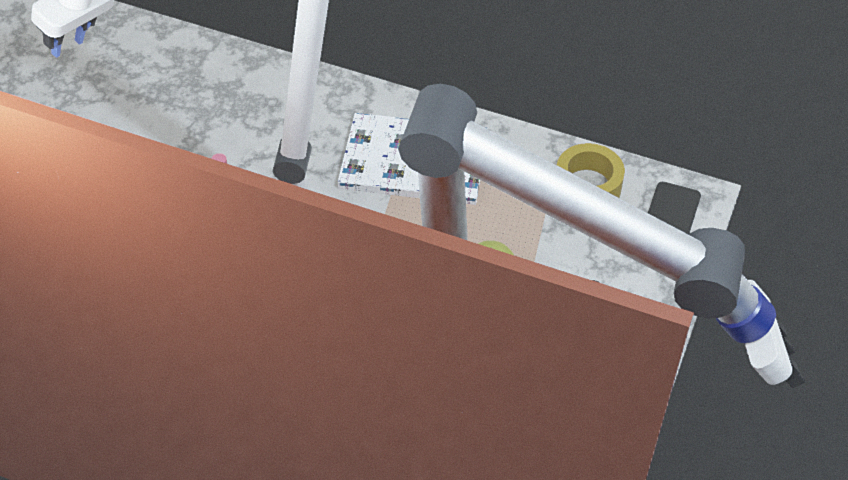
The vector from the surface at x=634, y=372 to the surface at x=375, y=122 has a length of 91 centimeters.
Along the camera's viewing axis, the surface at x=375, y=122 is 233 centimeters out.
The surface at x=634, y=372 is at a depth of 156 centimeters.
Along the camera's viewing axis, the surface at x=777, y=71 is 339 centimeters out.
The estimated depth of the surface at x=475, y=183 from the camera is 225 centimeters.
